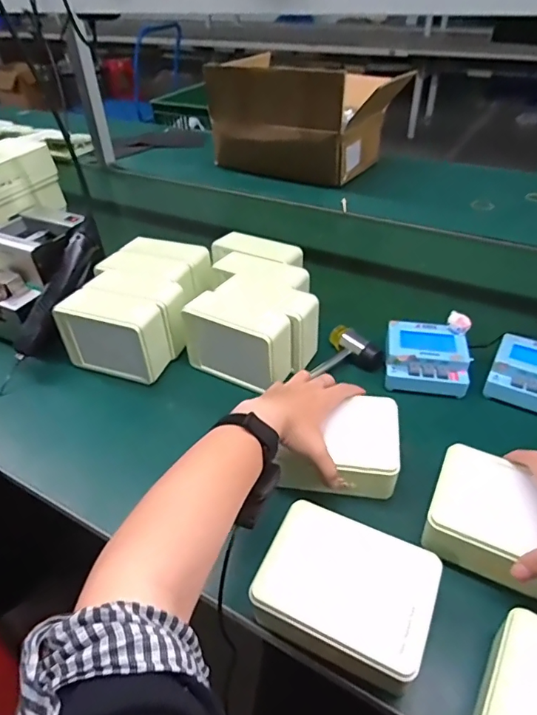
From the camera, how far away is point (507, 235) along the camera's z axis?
108.6 cm

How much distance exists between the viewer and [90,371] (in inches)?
26.65

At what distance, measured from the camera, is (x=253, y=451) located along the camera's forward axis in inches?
15.51

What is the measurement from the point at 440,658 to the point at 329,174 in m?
1.04

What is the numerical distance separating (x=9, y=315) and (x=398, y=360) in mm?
560

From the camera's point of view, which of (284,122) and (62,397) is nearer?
(62,397)

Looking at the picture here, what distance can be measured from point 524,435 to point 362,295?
383 millimetres

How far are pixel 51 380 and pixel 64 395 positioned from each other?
3.9 cm

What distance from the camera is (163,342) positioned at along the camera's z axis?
25.77 inches

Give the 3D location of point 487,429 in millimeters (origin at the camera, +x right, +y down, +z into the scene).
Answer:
(277, 91, 593)

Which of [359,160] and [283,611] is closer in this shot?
[283,611]

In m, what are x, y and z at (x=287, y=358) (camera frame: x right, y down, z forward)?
(0.026, 0.002, 0.644)

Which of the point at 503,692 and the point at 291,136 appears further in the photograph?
the point at 291,136

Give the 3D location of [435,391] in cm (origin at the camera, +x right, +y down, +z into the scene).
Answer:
(21.6, 4.5, 60.5)

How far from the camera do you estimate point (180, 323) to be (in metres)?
0.63

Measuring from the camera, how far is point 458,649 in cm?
39.9

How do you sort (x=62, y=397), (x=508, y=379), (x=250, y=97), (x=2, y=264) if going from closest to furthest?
(x=508, y=379) < (x=62, y=397) < (x=2, y=264) < (x=250, y=97)

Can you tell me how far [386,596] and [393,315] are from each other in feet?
1.81

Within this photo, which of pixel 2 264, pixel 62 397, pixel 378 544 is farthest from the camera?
pixel 2 264

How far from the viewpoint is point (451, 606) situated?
0.42 meters

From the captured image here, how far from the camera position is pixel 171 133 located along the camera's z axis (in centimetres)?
164.3

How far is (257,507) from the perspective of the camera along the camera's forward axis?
1.369ft

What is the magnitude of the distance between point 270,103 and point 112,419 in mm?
929
